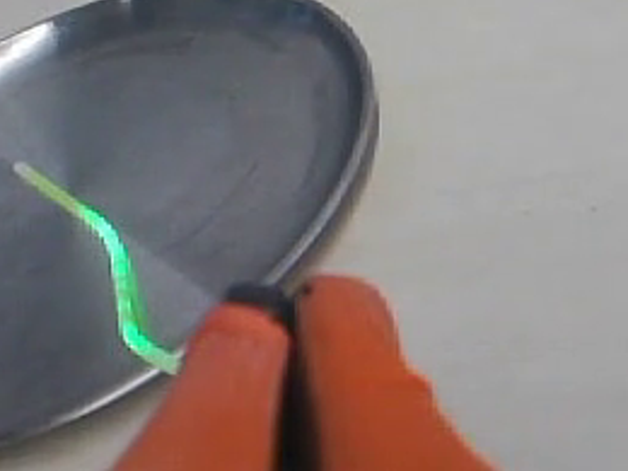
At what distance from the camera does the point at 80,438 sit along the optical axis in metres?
0.38

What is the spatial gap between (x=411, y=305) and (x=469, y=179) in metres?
0.06

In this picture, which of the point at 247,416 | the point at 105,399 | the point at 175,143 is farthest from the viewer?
the point at 175,143

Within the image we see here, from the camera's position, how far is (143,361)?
1.264ft

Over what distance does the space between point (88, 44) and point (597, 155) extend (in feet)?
0.84

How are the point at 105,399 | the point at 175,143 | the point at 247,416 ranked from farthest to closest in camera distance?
the point at 175,143 > the point at 105,399 > the point at 247,416

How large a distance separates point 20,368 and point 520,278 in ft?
0.55

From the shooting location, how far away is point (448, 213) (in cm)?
40.0

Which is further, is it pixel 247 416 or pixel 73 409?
pixel 73 409

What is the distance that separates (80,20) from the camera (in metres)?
0.55

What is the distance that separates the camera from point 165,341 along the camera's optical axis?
1.298 ft

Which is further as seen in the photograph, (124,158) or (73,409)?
(124,158)

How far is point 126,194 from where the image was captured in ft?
1.51

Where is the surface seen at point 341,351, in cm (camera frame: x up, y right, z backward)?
(-0.9, 0.2, -10.1)

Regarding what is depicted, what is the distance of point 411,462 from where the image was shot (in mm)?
86

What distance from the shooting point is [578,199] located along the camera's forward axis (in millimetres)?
386

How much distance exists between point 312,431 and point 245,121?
38.2 cm

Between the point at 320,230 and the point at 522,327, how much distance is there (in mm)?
78

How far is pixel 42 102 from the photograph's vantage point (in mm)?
531

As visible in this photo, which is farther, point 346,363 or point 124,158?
point 124,158

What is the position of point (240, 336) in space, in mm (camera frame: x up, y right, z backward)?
(-8, -6, -103)

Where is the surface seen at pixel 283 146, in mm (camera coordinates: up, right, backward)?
(34, -11, -450)

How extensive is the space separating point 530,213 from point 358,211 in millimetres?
61
